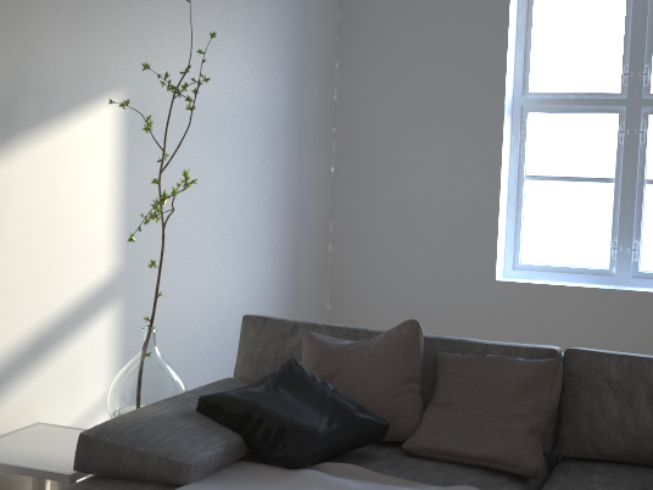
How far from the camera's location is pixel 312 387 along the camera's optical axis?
3.14 metres

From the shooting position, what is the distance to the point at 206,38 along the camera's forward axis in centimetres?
449

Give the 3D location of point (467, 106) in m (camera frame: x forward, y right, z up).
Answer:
(5.65, 0.73, 0.72)

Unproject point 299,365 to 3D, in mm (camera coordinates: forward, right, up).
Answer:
(3268, -84, -364)

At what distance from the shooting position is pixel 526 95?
5757 mm

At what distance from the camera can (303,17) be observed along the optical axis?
544cm

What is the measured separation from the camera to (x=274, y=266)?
5.29m

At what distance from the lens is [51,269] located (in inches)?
140

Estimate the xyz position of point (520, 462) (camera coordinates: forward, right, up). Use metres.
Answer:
(3.00, 0.54, -0.60)

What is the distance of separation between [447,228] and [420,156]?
41 centimetres

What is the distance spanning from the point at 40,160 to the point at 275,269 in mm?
1985

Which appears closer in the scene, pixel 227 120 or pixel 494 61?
pixel 227 120

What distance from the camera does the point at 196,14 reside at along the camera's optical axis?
440 cm

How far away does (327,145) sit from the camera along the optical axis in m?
5.84

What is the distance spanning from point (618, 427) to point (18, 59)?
213 centimetres

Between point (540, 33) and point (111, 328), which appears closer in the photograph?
point (111, 328)

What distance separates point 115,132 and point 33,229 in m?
0.58

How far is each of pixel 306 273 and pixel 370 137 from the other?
32.5 inches

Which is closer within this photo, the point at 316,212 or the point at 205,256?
the point at 205,256

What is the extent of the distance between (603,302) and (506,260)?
1.98 feet

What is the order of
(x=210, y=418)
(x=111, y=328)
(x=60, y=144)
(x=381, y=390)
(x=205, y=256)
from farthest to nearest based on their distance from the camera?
(x=205, y=256) → (x=111, y=328) → (x=60, y=144) → (x=381, y=390) → (x=210, y=418)

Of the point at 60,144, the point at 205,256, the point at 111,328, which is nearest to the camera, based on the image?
the point at 60,144

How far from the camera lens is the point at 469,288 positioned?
18.7ft
